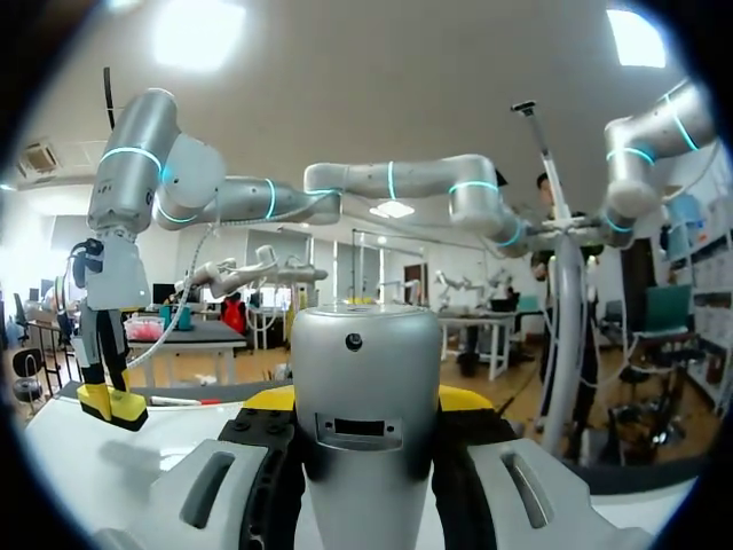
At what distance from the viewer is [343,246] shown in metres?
4.875

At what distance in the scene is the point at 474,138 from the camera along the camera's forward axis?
6.888 feet

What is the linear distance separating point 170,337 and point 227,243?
11.912 feet

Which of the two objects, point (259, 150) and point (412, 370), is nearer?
point (412, 370)

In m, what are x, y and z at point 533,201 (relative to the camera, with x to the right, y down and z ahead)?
(2.853, -1.464, 3.443)

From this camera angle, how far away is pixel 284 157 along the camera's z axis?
8.192ft

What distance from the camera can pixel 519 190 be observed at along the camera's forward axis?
10.331 ft

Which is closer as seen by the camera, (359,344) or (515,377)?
(359,344)

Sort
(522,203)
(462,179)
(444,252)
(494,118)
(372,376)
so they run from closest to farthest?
1. (372,376)
2. (462,179)
3. (494,118)
4. (522,203)
5. (444,252)

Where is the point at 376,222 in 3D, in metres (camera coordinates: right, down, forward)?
(0.073, -1.137, 4.456)

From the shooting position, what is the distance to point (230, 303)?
11.167 feet

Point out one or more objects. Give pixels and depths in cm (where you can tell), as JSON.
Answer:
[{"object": "eraser", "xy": [115, 407]}, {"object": "whiteboard", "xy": [68, 457]}, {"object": "inspection probe", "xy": [367, 368], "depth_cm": 6.5}]

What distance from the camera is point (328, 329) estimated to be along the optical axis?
68mm

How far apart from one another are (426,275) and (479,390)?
11.314 ft

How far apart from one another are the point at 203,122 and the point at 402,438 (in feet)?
9.073

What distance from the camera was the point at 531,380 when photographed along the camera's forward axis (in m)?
2.229

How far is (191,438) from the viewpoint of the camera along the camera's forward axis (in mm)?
216

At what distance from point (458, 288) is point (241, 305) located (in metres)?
3.507
